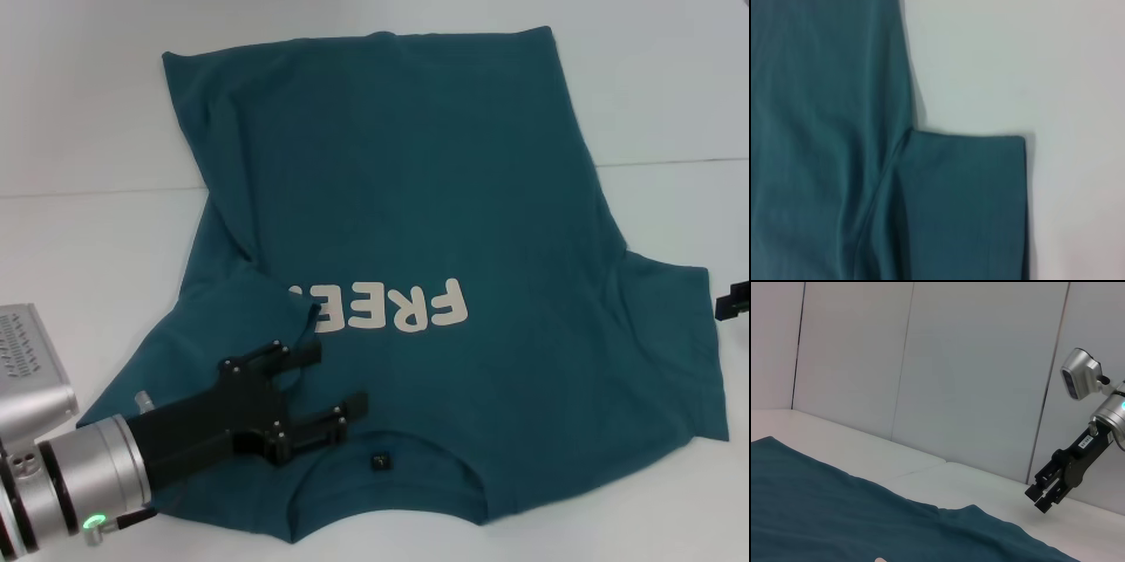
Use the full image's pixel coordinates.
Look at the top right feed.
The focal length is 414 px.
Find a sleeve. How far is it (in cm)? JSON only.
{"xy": [967, 209], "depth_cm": 25.3}
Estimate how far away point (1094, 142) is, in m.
0.231
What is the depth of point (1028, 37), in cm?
26.9
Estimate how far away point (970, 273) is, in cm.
24.2
